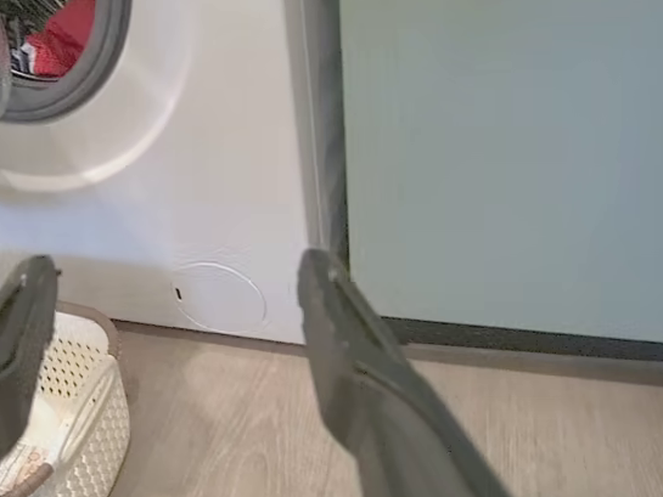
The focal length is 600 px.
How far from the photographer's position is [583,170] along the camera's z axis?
532 millimetres

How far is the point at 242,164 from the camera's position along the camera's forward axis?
55.8cm

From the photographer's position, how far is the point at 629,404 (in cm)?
70.2

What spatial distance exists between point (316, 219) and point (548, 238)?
0.653 feet

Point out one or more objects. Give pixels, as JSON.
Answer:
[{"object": "red clothes", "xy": [69, 37]}]

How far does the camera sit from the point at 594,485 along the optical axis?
631 millimetres

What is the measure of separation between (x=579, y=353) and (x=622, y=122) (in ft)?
0.885

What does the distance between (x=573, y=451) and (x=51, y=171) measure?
59.6 cm

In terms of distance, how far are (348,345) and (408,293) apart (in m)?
0.570

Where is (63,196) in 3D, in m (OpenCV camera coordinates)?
(-0.296, -0.055, 0.622)

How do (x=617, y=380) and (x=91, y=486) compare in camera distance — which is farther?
(x=617, y=380)

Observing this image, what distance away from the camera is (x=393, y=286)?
0.644 metres

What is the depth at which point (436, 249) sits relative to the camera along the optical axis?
1.986 feet

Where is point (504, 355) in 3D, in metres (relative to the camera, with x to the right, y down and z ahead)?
(0.183, 0.115, 0.747)

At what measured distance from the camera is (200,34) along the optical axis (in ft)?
1.555

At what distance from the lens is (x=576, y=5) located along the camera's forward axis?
1.454ft

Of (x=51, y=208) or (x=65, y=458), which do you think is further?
(x=51, y=208)

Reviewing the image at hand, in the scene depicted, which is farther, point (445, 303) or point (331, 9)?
point (445, 303)
